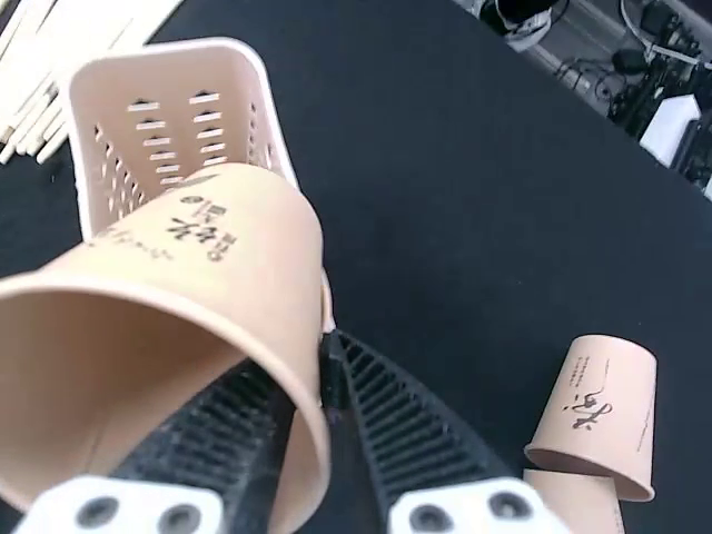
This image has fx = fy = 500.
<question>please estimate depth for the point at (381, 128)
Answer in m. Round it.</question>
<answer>About 0.38 m.</answer>
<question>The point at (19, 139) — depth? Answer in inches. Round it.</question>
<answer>About 13 in.</answer>
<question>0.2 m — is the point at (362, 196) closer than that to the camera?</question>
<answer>Nope.</answer>
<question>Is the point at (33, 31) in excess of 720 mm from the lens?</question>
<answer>Nope.</answer>
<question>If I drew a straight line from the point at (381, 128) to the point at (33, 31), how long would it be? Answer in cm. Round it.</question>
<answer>About 25 cm.</answer>
